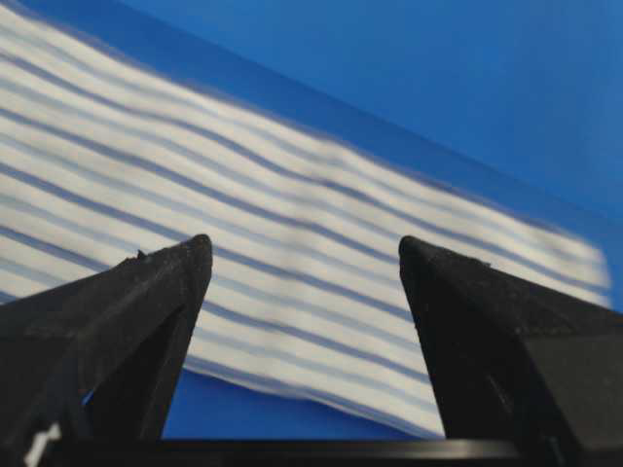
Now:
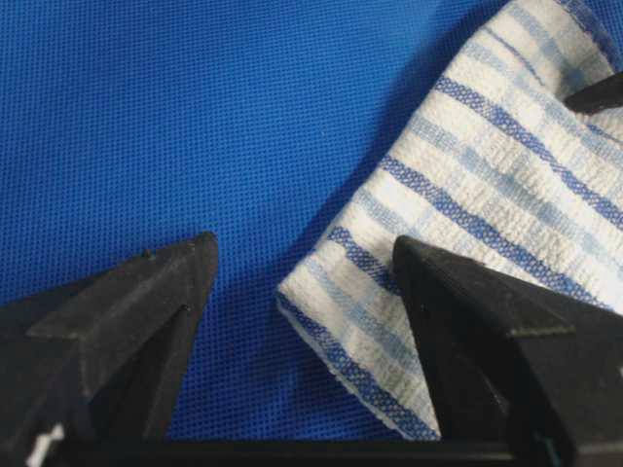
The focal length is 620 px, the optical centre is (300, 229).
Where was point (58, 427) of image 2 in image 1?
on the gripper
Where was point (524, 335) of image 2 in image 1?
on the gripper
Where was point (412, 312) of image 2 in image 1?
on the gripper
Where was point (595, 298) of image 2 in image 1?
[28, 173]
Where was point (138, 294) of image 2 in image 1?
on the gripper
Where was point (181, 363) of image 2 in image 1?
on the gripper
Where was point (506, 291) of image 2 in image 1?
on the gripper
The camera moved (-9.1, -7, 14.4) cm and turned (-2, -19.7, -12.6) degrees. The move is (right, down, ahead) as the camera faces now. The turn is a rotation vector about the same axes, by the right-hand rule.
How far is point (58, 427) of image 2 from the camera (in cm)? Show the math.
Same point in image 1: it moves with the camera, so can't triangulate
Depth ≈ 8.7 cm
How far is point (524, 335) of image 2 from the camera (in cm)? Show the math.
Same point in image 1: it moves with the camera, so can't triangulate
Depth ≈ 9.3 cm
